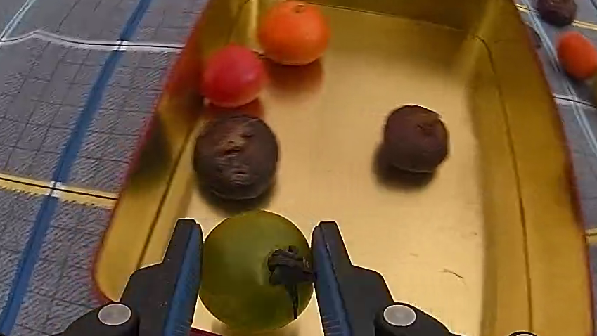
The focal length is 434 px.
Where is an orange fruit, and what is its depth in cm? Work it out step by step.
Position in the image: (293, 33)
Edge pixels: (256, 32), (329, 32)
Apparent size = 329 - 256 = 73 px
Actual size ≈ 4.1 cm
Distance = focal length · actual size / apparent size = 434 · 4.1 / 73 = 24.4 cm
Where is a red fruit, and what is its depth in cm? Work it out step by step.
Position in the image: (232, 75)
Edge pixels: (200, 92), (263, 62)
Apparent size = √((263 - 200)² + (92 - 62)²) = 70 px
Actual size ≈ 3.5 cm
Distance = focal length · actual size / apparent size = 434 · 3.5 / 70 = 21.7 cm
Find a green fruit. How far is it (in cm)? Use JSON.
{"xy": [246, 278], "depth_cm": 12.1}
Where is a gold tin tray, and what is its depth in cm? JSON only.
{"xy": [545, 137], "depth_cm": 17.5}
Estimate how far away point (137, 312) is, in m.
0.079
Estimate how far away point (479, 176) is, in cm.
20.4
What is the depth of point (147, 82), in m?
0.247
